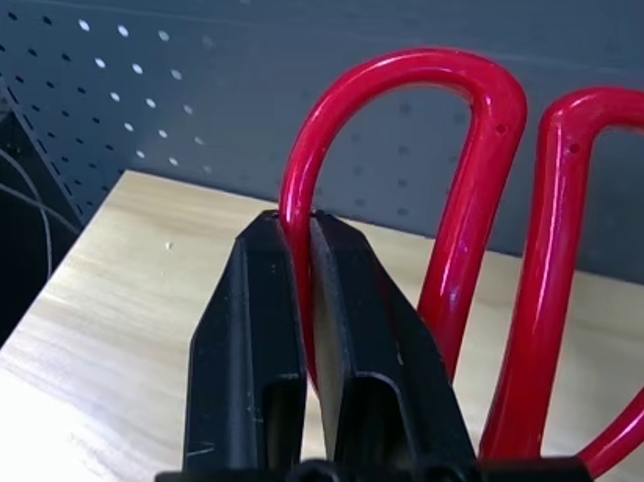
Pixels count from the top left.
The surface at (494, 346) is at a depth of 32.0 cm.
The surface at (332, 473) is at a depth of 6.6 cm.
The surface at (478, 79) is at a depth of 12.1 cm.
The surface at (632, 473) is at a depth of 27.5 cm.
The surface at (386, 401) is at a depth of 8.6 cm.
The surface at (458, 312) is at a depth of 11.9 cm.
